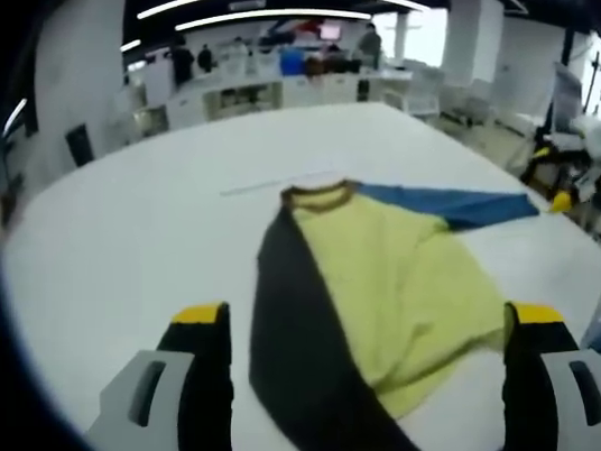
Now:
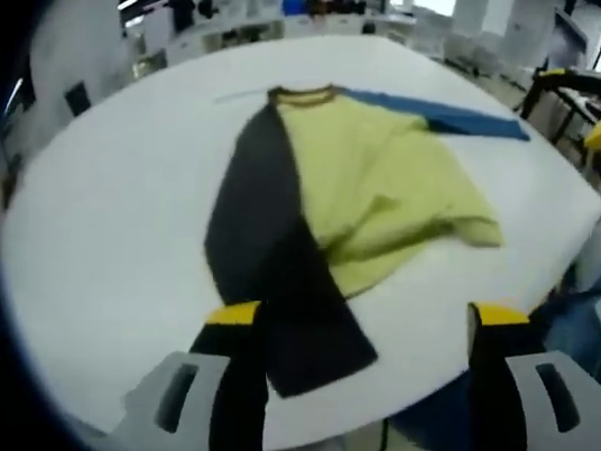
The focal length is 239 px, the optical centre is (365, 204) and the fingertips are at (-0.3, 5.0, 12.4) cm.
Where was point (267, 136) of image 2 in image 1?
[290, 254]
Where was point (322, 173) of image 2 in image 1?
[355, 298]
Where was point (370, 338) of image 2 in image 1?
[419, 445]
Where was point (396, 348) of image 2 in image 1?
[443, 449]
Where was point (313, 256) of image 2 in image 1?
[362, 392]
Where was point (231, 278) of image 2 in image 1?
[284, 410]
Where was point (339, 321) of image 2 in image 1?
[389, 439]
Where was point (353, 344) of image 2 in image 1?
out of view
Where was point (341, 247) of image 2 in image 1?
[388, 380]
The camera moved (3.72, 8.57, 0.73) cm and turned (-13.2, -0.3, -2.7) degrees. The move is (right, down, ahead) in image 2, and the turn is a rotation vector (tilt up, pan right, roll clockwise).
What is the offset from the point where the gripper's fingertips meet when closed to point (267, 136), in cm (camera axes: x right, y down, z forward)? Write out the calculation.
Match in image 1: (290, 254)
Lens distortion: too large to triangulate
Depth by eye ≈ 29.5 cm
Right of the camera ≈ -13.3 cm
Down from the camera ≈ -9.2 cm
From the fingertips = (right, down, depth) - fingertips = (-13.3, -9.2, 29.5) - (-0.3, 5.0, 12.4) = (-13.0, -14.2, 17.1) cm
Between the fingers? no
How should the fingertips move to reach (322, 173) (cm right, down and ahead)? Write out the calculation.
Match in image 1: (355, 298)
Lens distortion: too large to triangulate
Depth by eye ≈ 26.9 cm
Right of the camera = (x - centre x) * depth / focal length = (322 - 365) * 26.9 / 239 = -4.8 cm
Down from the camera = (y - centre y) * depth / focal length = (173 - 204) * 26.9 / 239 = -3.5 cm
From the fingertips = (right, down, depth) - fingertips = (-4.8, -3.5, 26.9) - (-0.3, 5.0, 12.4) = (-4.5, -8.5, 14.5) cm
Between the fingers? no
